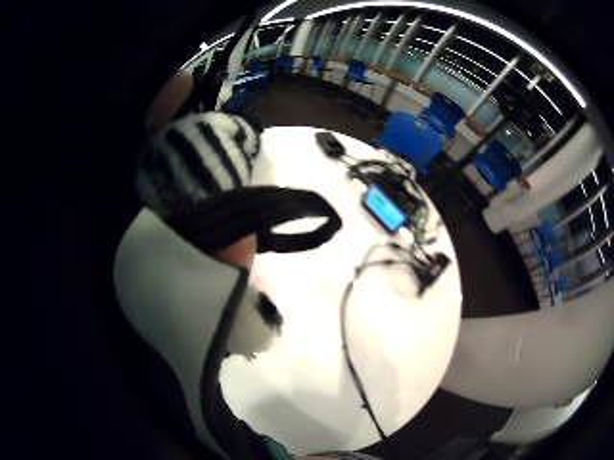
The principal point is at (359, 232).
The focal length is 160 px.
[request] Tell me how far it is between the surface at 363,317 and the surface at 355,230. Give it in cm. Round it. Return JSON.
[reply] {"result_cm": 20}
[request] I need the depth offset of the surface at 357,299 relative to the surface at 317,326, please. Give it in cm. Round it. Return JSON.
[reply] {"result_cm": 5}
[request] Report the depth value at the surface at 348,299. Give it in cm. Round it. Return JSON.
[reply] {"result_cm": 30}
[request] Which is at a greater distance from the camera, the surface at 288,273 or the surface at 355,230? Return JSON.
[reply] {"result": "surface at 355,230"}
[request] Distance from the surface at 348,299 to the surface at 357,299? Give it in cm. Round it. Return JSON.
[reply] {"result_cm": 2}
[request] How far off is the surface at 363,317 from whoever took this picture? Give it in cm. Round it. Return JSON.
[reply] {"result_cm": 29}
[request] Tell me the distance from the viewpoint to the surface at 321,271. Give it in cm. Round it. Return JSON.
[reply] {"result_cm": 31}
